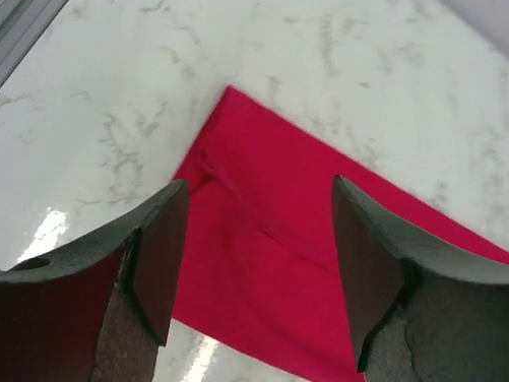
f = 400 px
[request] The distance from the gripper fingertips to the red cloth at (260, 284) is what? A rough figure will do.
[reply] 247 millimeters.
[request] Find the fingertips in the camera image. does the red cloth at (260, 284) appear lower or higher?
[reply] Lower.
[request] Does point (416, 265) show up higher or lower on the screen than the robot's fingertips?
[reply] Lower.
